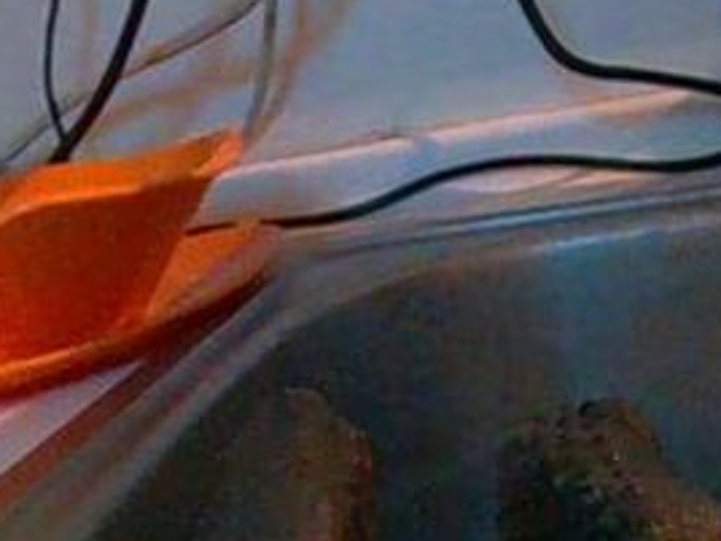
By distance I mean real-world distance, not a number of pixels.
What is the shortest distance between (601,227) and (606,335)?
44 millimetres

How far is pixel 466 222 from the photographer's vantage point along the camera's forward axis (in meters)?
0.48

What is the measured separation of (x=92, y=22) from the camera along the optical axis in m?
0.57

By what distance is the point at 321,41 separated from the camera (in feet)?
1.83

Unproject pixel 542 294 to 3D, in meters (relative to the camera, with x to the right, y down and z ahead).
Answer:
(0.074, 0.011, 0.446)

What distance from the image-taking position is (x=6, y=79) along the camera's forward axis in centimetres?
59.3

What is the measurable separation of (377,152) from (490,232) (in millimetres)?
112

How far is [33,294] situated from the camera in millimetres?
362

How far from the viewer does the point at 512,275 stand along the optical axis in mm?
447

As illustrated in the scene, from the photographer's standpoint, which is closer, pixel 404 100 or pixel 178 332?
pixel 178 332

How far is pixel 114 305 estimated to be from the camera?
1.279ft

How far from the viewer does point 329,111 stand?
0.57m

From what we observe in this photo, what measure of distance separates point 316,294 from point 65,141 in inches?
6.86

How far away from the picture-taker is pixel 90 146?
593 mm

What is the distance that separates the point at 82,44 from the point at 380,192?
0.573 feet

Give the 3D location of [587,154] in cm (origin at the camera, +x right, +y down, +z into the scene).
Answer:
(10.8, -5.4, 52.0)

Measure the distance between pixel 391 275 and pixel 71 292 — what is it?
136 millimetres

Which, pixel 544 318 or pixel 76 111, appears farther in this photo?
pixel 76 111

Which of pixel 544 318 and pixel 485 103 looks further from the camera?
pixel 485 103

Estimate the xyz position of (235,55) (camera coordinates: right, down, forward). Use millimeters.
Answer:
(-64, -108, 564)

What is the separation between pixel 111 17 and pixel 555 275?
0.27 m
